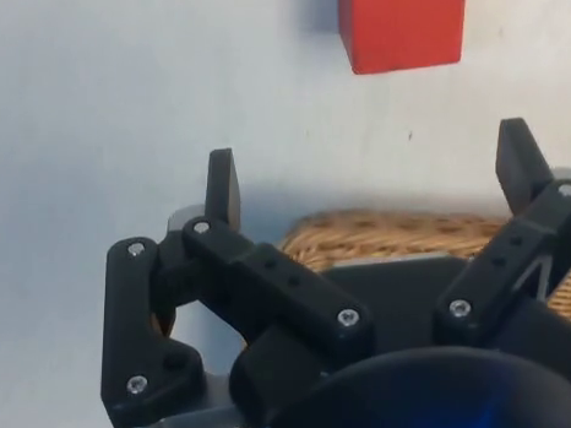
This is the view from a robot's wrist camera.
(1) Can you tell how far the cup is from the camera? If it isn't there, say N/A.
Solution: N/A
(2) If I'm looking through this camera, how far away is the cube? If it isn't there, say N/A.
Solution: 32.5 centimetres
